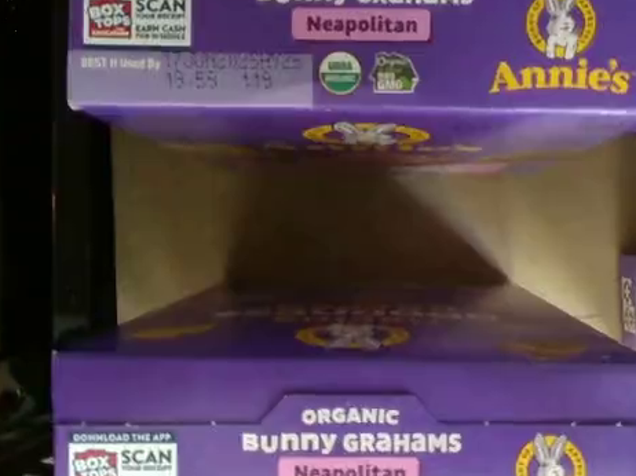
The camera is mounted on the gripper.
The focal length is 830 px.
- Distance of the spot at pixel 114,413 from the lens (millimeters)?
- 194mm
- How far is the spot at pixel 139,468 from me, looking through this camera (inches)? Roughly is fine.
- 8in
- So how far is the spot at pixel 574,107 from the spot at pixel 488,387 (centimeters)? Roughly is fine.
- 7cm
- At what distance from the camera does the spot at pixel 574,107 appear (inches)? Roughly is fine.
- 7in
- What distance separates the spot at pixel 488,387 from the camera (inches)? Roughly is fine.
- 7in
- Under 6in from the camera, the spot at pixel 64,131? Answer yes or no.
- No
